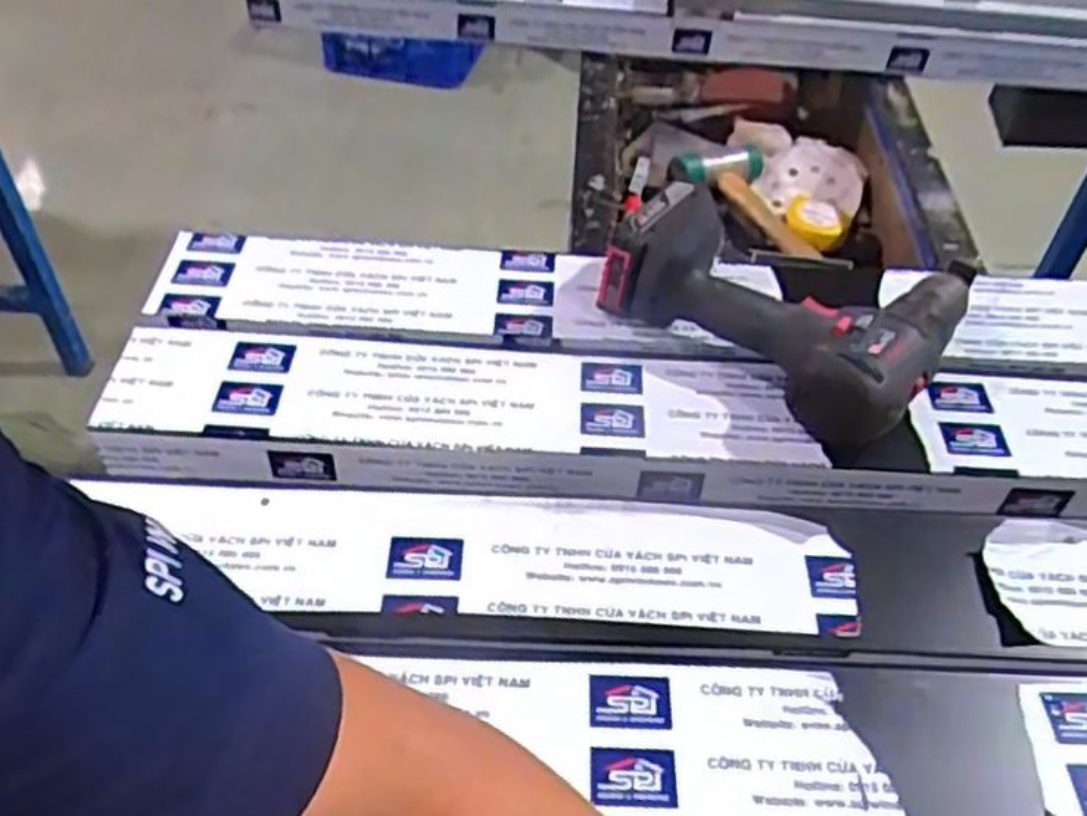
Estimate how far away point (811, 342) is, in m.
0.647
